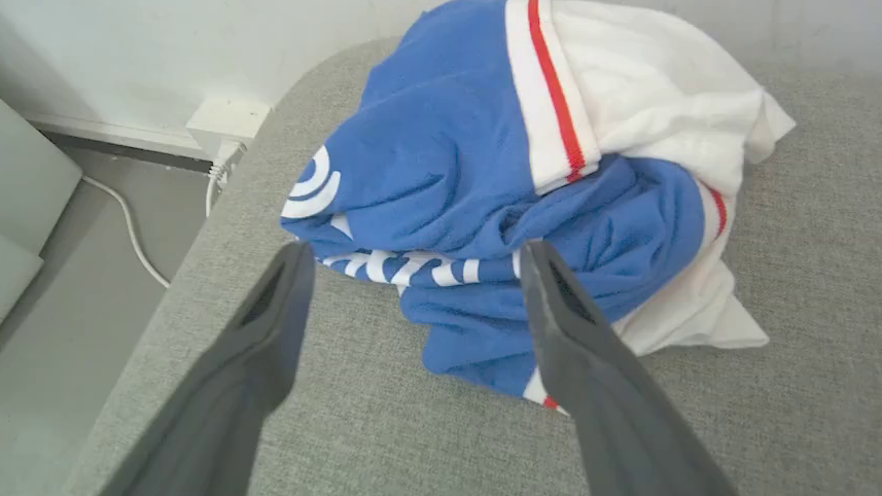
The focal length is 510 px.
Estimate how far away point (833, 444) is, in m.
0.15
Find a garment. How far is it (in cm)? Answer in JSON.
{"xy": [560, 121], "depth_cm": 17.3}
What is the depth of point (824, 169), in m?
0.21
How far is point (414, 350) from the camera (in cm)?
19.0
